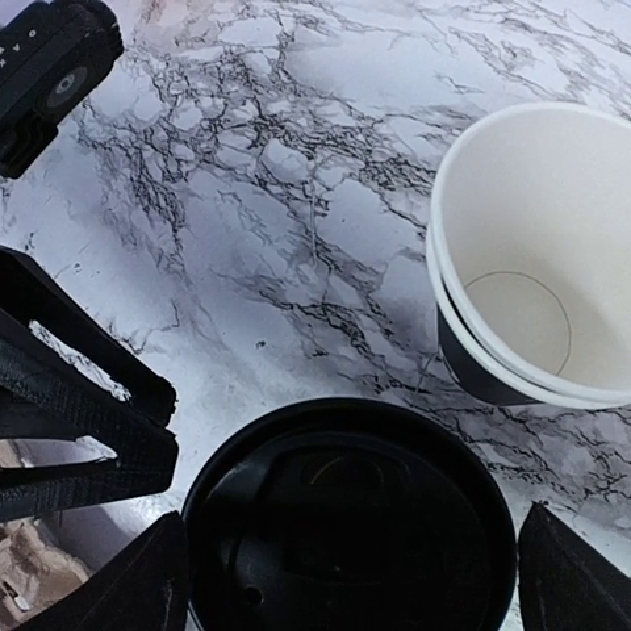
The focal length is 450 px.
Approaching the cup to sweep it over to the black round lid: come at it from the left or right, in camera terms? right
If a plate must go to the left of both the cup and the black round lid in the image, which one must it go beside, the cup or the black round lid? the black round lid
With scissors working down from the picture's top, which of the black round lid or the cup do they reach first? the cup
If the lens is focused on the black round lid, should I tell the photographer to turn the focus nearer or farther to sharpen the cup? farther
